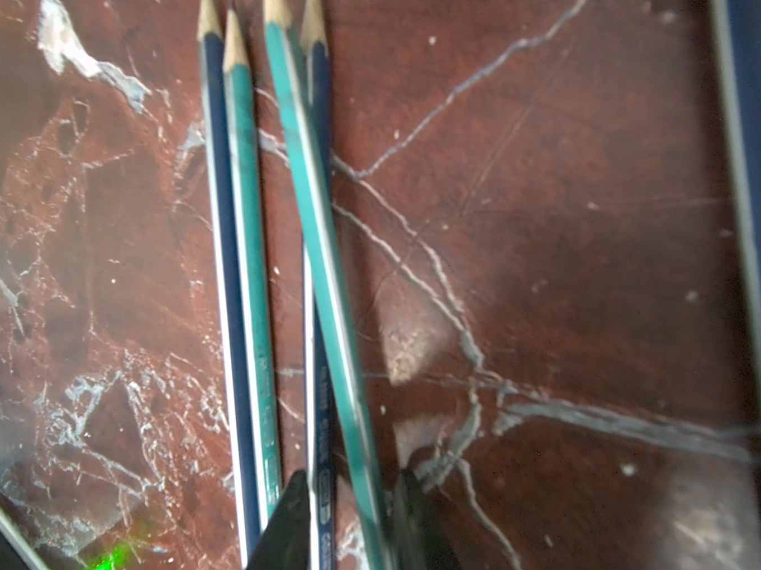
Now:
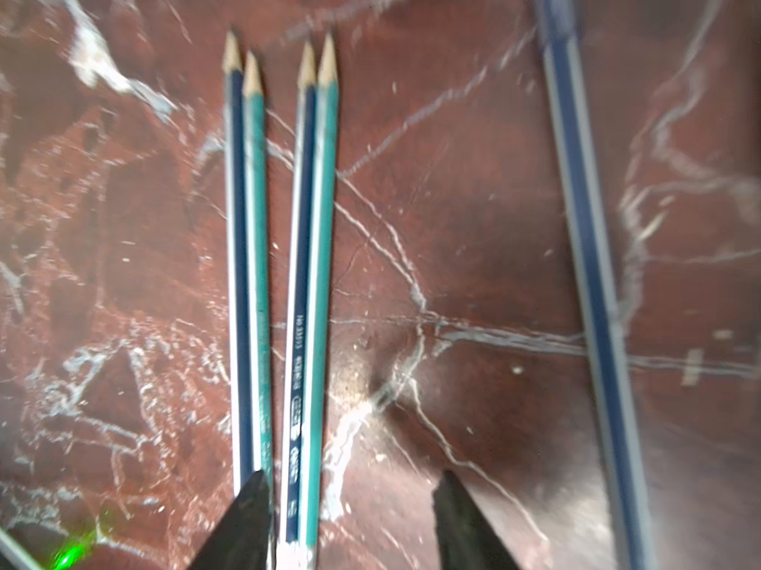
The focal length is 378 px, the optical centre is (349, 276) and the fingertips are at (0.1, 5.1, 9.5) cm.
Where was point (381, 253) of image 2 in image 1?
[417, 285]
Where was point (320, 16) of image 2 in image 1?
out of view
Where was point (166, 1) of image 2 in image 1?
out of view
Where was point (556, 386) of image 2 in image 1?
[697, 502]
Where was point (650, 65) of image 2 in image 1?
out of view
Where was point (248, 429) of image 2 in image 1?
[253, 490]
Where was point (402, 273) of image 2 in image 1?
[447, 316]
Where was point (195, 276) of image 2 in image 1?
[186, 304]
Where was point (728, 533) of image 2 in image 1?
out of view
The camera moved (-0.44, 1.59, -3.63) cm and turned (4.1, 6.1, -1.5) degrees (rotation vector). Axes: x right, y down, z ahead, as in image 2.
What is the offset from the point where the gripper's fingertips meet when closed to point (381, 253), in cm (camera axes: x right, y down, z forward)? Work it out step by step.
Match in image 1: (417, 285)
Lens distortion: small
With the camera's turn undone = (417, 285) rotated by (-4.1, -6.1, 1.5) degrees = (376, 313)
Disparity in y = 313 − 253 = 60 px
Pixels from centre = 313 − 276 = 37 px
Depth = (focal length × move down − pixels from centre × move ahead) / disparity = (378 × 1.59 − 37 × (-3.63)) / 60 = (601.02 − (-134.31)) / 60 = 735.33 / 60 = 12.3 cm
Right of the camera = (x − centre x) × depth / focal length = (381 − 349) × 12.3 / 378 = 1.0 cm
Down from the camera = (y − centre y) × depth / focal length = (253 − 276) × 12.3 / 378 = -0.7 cm
Offset = (right, down, depth) − fingertips = (1.0, -0.7, 12.3) − (0.1, 5.1, 9.5) = (0.9, -5.8, 2.8) cm
Between the fingers? no
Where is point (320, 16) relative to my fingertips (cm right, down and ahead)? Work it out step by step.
Match in image 1: out of view, so can't triangulate
Estimated depth ≈ 12.8 cm
Right of the camera ≈ -1.0 cm
Down from the camera ≈ -8.2 cm
Offset = (right, down, depth) − fingertips = (-1.0, -8.2, 12.8) − (0.1, 5.1, 9.5) = (-1.1, -13.3, 3.3) cm
Between the fingers? no
